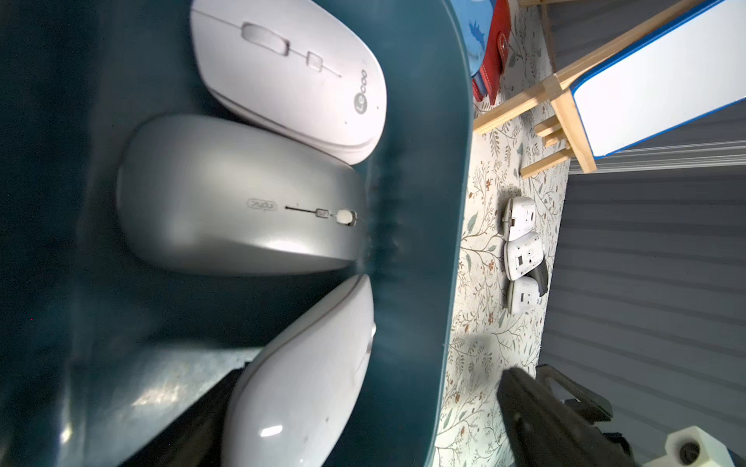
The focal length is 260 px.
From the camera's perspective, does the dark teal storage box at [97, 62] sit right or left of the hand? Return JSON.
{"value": "left"}
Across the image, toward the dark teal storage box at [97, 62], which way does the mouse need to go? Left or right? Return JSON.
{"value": "left"}
